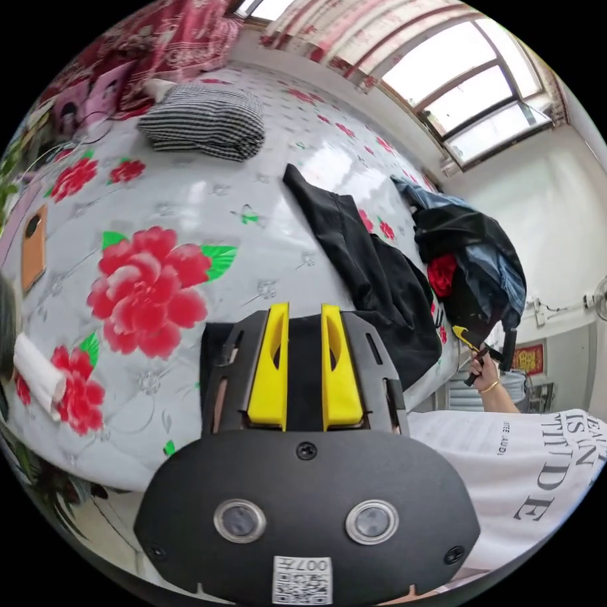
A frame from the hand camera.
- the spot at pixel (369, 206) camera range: 60.1 cm
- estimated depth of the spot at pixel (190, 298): 25.8 cm
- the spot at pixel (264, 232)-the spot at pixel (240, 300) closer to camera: The spot at pixel (240, 300)
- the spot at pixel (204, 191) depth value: 30.9 cm
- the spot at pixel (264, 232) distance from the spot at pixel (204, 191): 15.6 cm
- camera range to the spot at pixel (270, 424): 6.1 cm
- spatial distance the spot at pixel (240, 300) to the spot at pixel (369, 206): 57.2 cm
